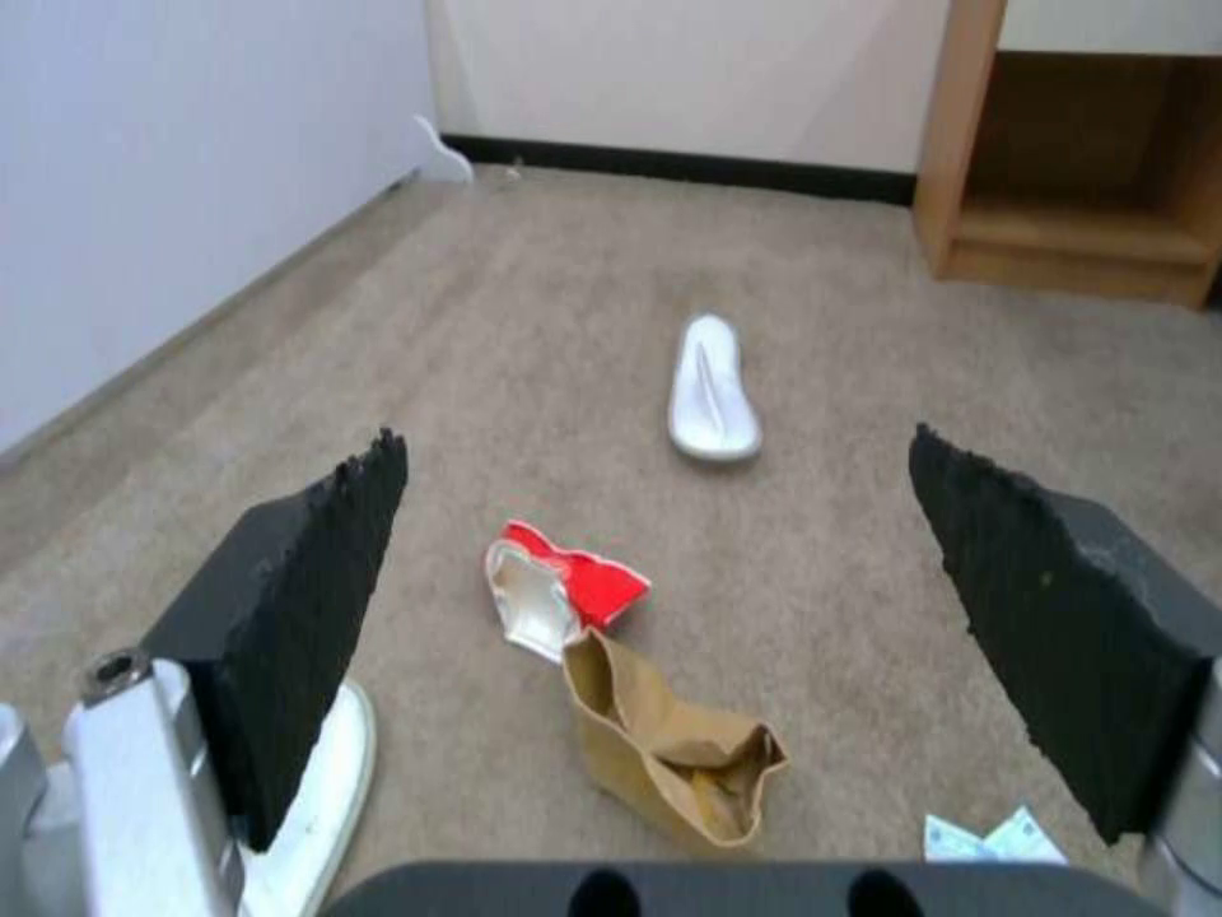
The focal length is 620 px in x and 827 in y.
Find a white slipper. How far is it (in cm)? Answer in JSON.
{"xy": [714, 428], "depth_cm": 73.5}
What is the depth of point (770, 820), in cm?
45.8
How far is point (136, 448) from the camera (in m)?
0.764
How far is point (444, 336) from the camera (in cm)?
95.2
